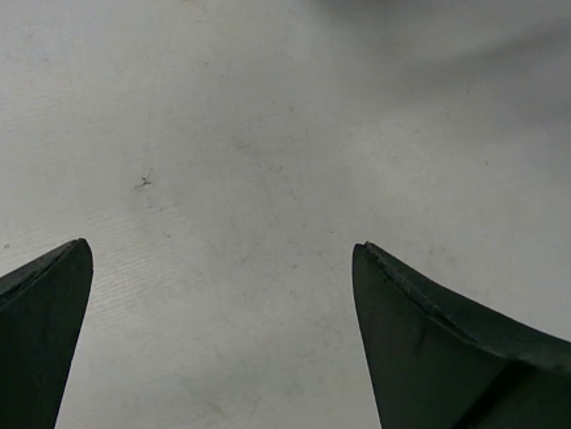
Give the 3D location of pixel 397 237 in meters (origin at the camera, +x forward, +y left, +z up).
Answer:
(0.435, -0.091, -0.018)

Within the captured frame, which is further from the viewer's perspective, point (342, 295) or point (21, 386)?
point (342, 295)

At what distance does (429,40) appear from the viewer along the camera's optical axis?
0.491 metres

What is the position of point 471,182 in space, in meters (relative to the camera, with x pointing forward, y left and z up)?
(0.468, -0.163, 0.029)

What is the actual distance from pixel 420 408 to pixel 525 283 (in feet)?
1.322

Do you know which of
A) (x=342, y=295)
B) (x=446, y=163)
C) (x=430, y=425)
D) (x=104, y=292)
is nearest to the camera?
(x=430, y=425)

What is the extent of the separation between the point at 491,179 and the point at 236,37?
0.257 metres

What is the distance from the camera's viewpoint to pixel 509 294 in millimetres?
454

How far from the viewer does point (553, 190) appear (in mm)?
491

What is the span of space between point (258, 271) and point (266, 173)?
7.9 cm

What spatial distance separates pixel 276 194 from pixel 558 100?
306 mm

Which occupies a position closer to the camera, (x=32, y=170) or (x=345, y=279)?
(x=32, y=170)

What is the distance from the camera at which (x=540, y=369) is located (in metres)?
0.065

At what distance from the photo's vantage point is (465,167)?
18.48 inches

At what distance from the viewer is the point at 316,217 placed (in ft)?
1.372

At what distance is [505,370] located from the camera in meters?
0.069

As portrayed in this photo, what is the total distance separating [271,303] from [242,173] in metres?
0.103

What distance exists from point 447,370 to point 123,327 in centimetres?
31.0

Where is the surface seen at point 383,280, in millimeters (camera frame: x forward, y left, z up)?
(122, -22, -15)

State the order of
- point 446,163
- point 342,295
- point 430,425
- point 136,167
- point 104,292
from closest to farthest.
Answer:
point 430,425 → point 104,292 → point 136,167 → point 342,295 → point 446,163

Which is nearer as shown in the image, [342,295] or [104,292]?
[104,292]

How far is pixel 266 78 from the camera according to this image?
1.421 ft

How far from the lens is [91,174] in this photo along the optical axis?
1.228 feet
